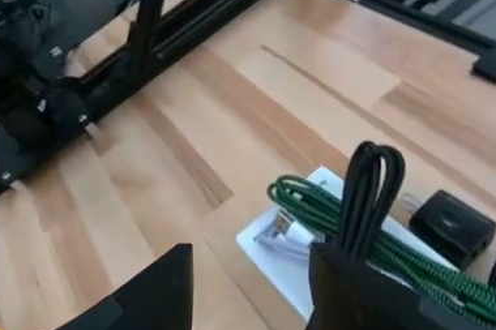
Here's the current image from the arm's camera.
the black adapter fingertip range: 19.7 cm
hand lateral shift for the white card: Right: 3.4 cm
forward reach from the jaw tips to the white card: 14.9 cm
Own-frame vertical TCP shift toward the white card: Down
